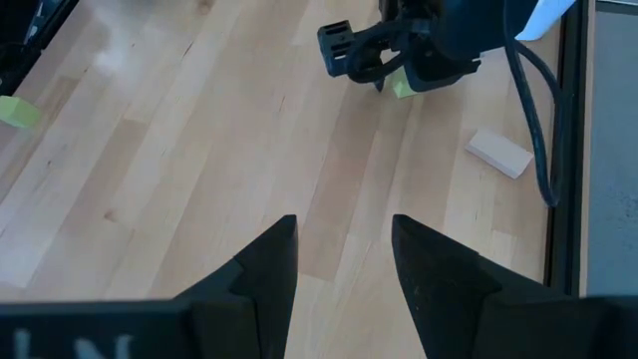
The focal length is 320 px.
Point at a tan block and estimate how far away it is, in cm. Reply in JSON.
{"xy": [500, 153], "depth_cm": 34.9}
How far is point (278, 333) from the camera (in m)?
0.074
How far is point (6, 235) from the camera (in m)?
0.381
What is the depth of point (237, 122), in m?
0.406
